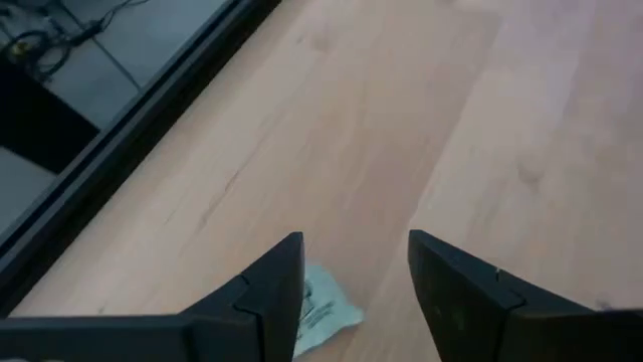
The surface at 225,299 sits 63 mm from the camera.
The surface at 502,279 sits 70 mm from the camera.
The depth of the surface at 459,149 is 157 mm.
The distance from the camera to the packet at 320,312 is 133 mm.
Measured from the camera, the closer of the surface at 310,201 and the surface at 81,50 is the surface at 310,201.
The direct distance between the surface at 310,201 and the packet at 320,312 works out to 51 mm.
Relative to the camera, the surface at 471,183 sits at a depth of 149 mm.
